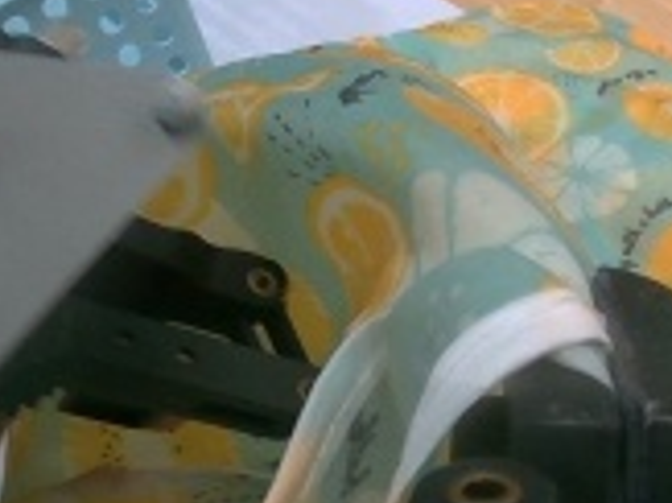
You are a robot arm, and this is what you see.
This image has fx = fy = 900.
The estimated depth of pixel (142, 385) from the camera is 15.9 cm.
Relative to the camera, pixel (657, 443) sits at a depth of 7.3 cm.
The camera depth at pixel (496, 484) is 7.0 cm.
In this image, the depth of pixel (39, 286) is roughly 12.1 cm.
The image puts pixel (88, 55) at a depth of 34.7 cm.
